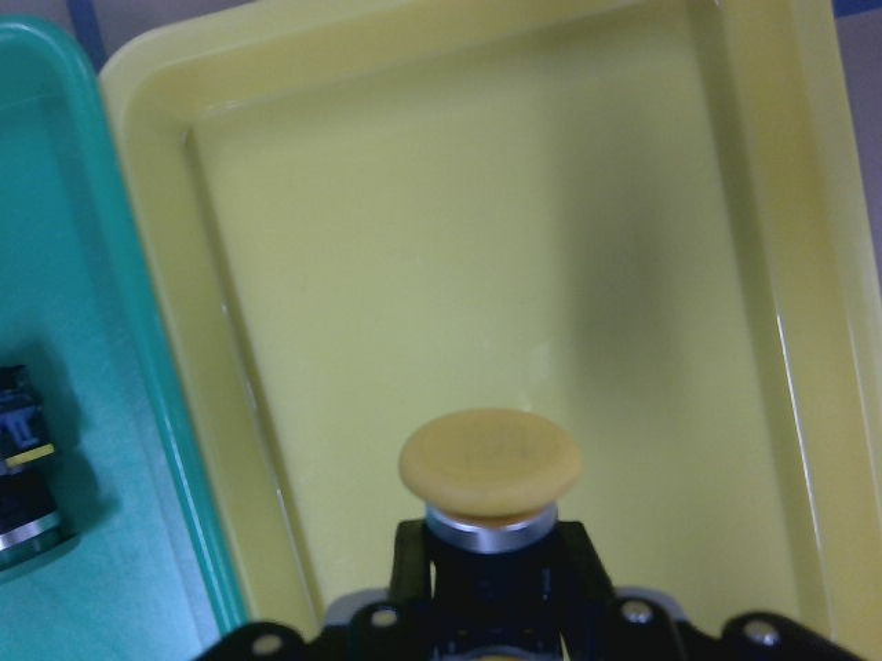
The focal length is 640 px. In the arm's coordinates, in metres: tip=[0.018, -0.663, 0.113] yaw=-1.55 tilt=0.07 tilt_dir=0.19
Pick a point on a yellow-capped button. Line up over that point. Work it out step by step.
Yellow-capped button: at (483, 462)
Where the gripper would land: (491, 561)
Offset right in the image ≈ -0.002 m
Offset up in the image ≈ 0.028 m
Image right, in the arm's axes = (cos(yaw), sin(yaw)) = (cos(-1.55), sin(-1.55)) = (0.021, -1.000)
Image up, in the arm's axes = (-sin(yaw), cos(yaw)) = (1.000, 0.021)
Move = offset right × image right + offset up × image up = -0.002 × (0.021, -1.000) + 0.028 × (1.000, 0.021) = (0.028, 0.003) m
Target = tip + move = (0.018, -0.663) + (0.028, 0.003) = (0.046, -0.660) m
Length of the move = √(0.028² + 0.003²) = 0.028 m
Lined up before the move (within 0.02 m)? 0.028 ≥ 0.02, so no
